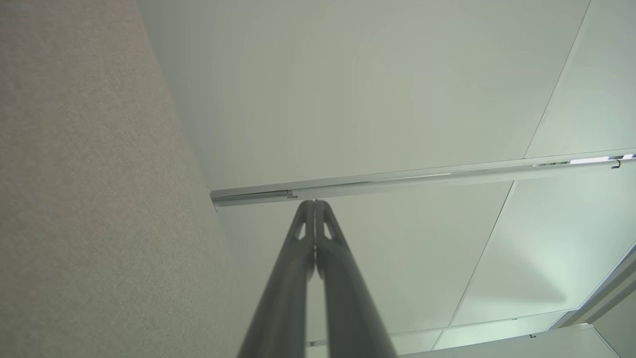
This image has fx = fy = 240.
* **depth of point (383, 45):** 21.7 inches
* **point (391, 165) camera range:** 29.2 inches
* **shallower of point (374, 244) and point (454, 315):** point (374, 244)
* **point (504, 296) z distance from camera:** 46.4 inches
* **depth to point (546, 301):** 49.0 inches
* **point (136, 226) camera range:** 8.8 inches
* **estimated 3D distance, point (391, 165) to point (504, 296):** 40.2 inches
